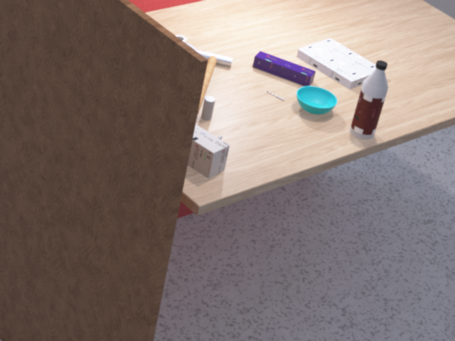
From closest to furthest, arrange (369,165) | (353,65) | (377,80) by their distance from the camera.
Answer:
1. (377,80)
2. (353,65)
3. (369,165)

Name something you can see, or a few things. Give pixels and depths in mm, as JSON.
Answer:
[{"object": "box", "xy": [284, 69], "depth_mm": 3316}]

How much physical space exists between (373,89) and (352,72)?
1.119ft

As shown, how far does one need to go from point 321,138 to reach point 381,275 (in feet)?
3.88

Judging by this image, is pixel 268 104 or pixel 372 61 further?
pixel 372 61

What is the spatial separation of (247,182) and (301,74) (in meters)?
0.56

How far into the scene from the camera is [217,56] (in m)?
3.32

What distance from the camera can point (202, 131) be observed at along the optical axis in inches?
112.97

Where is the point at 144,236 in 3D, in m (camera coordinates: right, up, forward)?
(-0.199, -0.160, 2.773)

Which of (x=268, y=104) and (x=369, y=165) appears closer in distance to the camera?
(x=268, y=104)

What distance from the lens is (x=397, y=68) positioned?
3514mm

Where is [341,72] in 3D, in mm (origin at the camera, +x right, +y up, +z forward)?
(333, 287, 3369)

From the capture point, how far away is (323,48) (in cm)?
347.3

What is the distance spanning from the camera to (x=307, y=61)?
3.43m

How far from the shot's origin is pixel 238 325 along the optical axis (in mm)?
3774

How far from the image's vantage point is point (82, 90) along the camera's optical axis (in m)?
2.82

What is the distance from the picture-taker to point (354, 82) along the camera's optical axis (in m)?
3.34

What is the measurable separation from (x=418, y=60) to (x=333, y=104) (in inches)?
19.86
